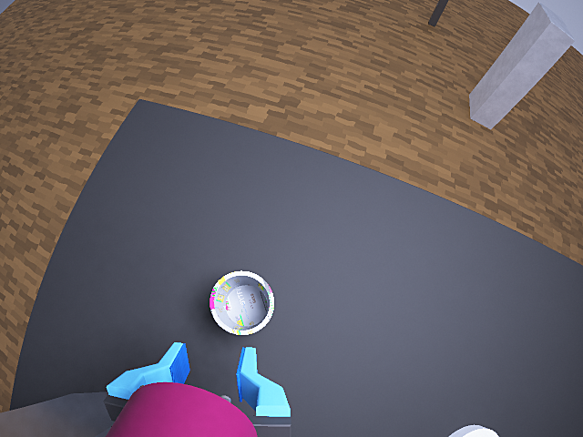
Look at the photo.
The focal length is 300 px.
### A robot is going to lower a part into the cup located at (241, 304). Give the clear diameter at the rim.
4 cm

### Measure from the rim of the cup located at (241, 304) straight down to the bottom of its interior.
5 cm

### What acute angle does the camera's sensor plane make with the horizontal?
20 deg

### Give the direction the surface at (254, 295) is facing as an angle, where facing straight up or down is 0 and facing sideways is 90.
0 deg

